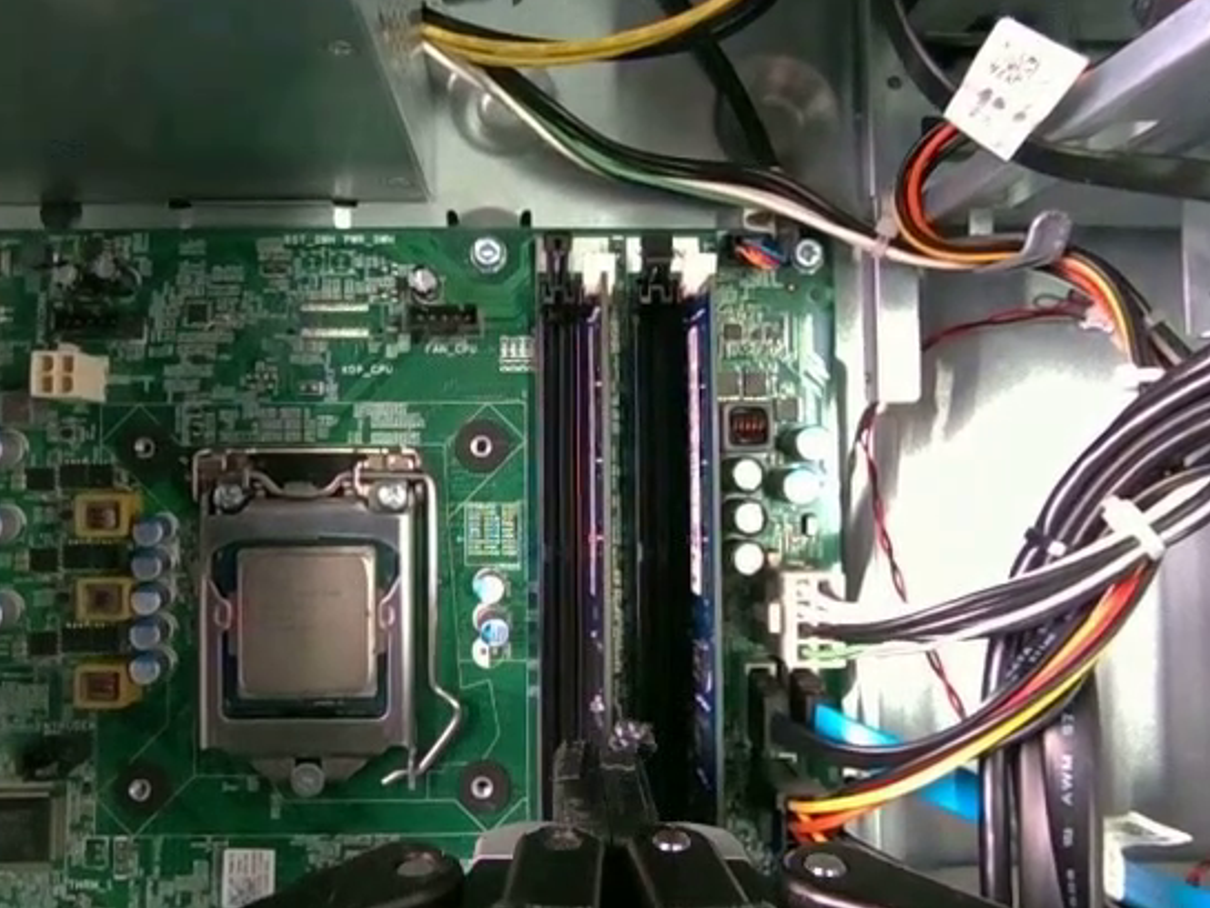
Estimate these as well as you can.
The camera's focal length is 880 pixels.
width of the processor socket seen at (x=305, y=622) in scene: 30 mm
distant one of the power-supply box seen at (x=105, y=49), the green motherboard seen at (x=351, y=334): the green motherboard
dist the power-supply box seen at (x=105, y=49) to the processor socket seen at (x=305, y=622): 115 mm
